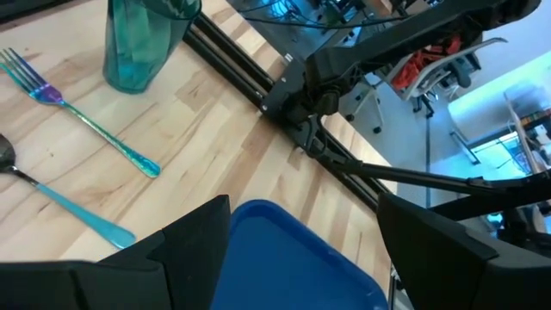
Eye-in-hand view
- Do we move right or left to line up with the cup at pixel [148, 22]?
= left
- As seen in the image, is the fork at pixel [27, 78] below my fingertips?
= no
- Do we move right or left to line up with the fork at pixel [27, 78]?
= left
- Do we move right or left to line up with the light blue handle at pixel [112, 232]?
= left
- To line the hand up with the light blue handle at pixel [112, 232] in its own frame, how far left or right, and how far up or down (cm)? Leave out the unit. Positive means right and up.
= [-19.6, -12.8]
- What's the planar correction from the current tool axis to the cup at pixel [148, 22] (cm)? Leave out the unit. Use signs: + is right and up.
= [-14.5, 8.9]
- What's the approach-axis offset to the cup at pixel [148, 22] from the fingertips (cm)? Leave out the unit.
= 21.9
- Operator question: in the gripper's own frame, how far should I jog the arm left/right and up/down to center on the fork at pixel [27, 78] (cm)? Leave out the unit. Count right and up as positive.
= [-30.1, 3.3]
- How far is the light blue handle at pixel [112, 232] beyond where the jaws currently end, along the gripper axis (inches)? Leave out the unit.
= 6.5
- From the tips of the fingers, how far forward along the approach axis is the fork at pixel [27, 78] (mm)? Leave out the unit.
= 234
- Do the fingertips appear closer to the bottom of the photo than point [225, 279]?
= no
